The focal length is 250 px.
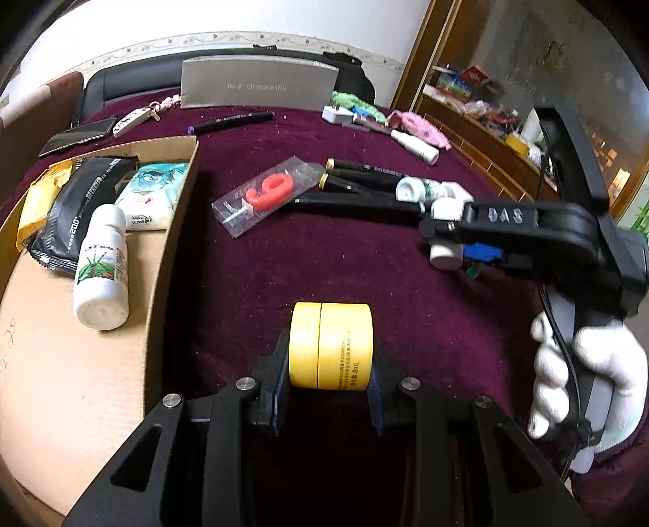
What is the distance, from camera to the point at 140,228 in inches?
5.66

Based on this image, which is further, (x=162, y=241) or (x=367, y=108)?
(x=367, y=108)

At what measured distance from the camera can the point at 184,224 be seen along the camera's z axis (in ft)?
0.55

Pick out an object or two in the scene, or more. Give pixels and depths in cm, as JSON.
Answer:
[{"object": "yellow jar", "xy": [331, 347], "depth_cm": 9.8}]

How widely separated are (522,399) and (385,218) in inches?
8.33

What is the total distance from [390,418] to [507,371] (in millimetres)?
158

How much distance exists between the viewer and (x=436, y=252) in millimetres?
190

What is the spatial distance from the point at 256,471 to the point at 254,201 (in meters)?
0.17

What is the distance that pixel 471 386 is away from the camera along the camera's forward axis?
0.453 ft

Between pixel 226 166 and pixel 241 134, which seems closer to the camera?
pixel 226 166

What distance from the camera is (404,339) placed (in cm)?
15.2

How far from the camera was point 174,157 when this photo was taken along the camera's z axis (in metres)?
0.18

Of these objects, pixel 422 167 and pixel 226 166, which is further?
pixel 422 167

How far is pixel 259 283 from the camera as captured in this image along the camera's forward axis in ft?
0.50

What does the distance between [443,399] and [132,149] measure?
0.957ft

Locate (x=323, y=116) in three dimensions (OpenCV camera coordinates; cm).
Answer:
(-0.2, -29.2, 39.5)

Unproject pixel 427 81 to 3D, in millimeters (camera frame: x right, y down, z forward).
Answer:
(602, -1137, 1043)

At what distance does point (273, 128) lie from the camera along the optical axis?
0.32 meters
